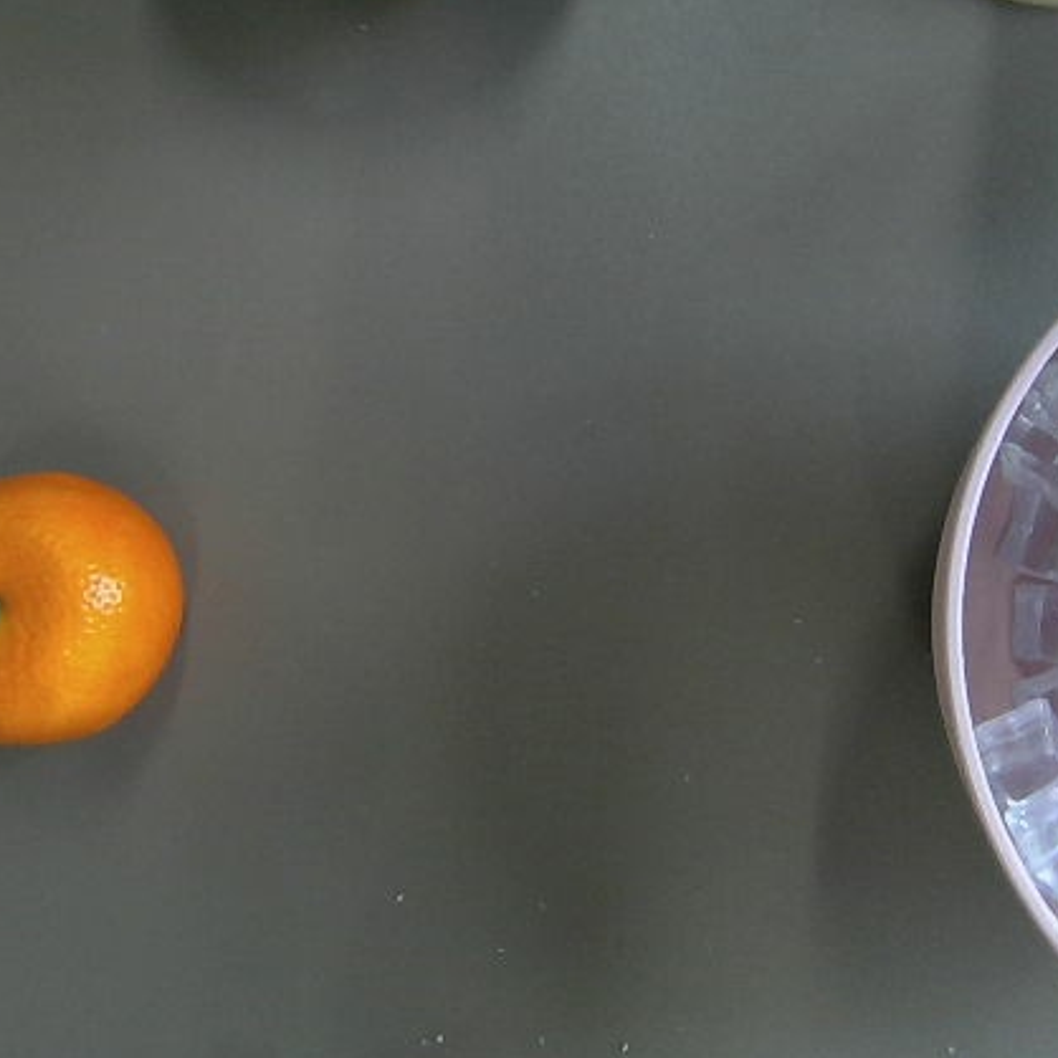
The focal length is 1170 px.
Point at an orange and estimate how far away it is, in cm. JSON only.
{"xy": [34, 601], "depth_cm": 29.6}
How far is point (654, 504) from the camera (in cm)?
34.1
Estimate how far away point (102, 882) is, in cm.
33.9
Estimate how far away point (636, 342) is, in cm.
34.7
